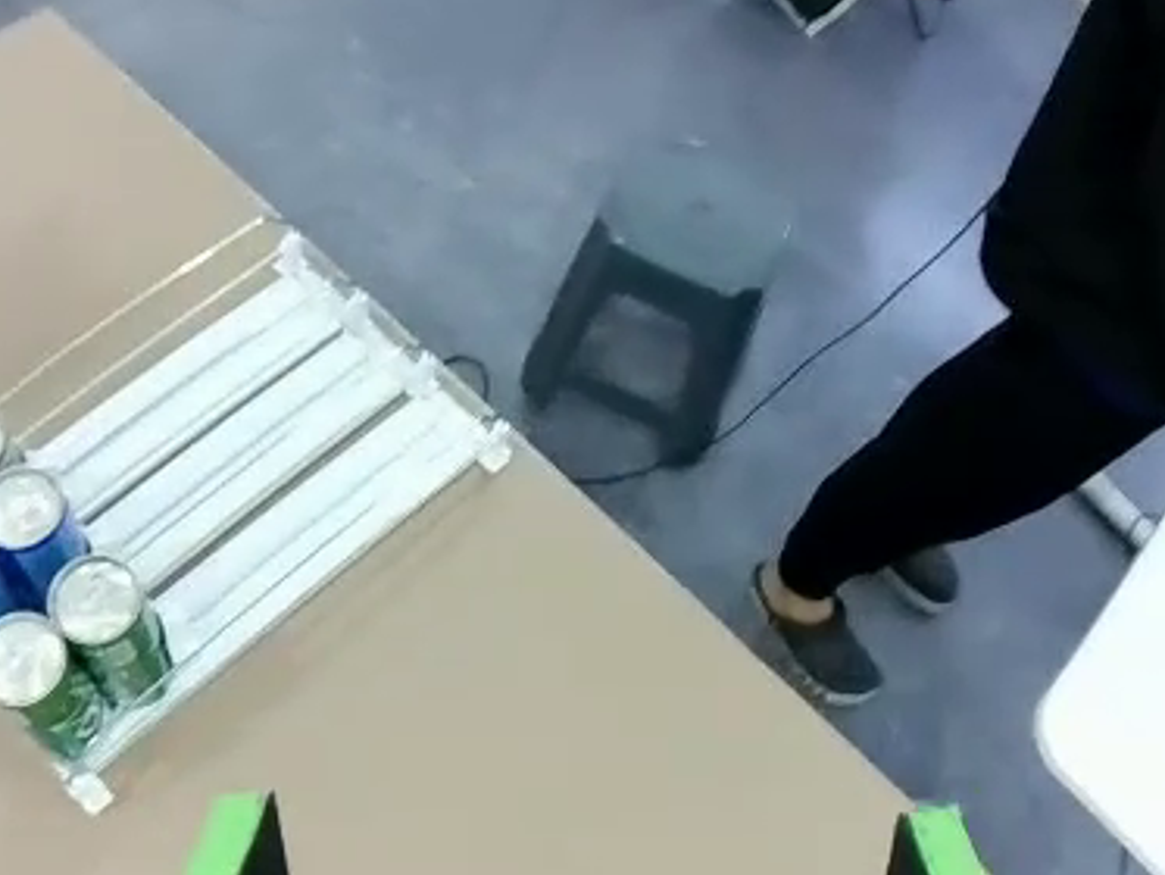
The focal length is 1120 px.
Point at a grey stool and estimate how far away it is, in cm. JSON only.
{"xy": [688, 235], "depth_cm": 153.2}
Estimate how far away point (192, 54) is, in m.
2.069
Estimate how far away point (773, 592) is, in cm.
167.5
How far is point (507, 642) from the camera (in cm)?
74.5
